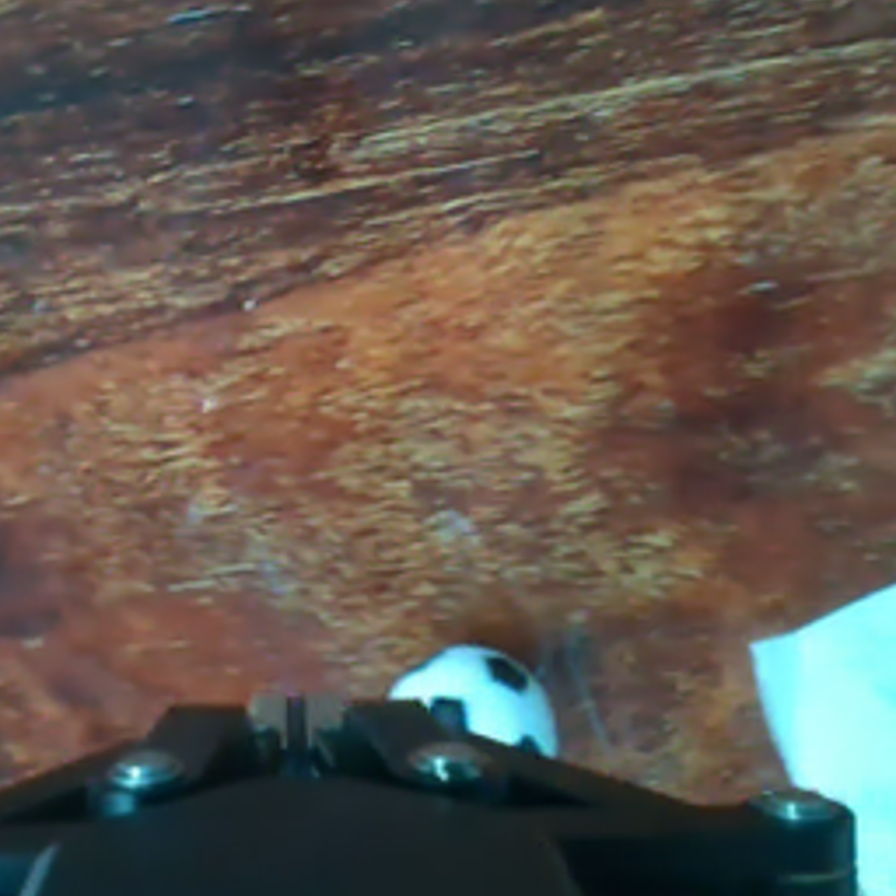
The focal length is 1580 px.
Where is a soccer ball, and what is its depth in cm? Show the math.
Pixel: (467, 680)
Opposite edges: (424, 665), (555, 725)
Size in pixels = sqrt((555 - 424)^2 + (725 - 665)^2) = 144 px
True size: about 2.9 cm
Depth = focal length * true size / size in pixels = 1580 * 2.9 / 144 = 31.8 cm
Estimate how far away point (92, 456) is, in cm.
33.9
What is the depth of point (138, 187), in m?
0.33
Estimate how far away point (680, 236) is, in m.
0.34
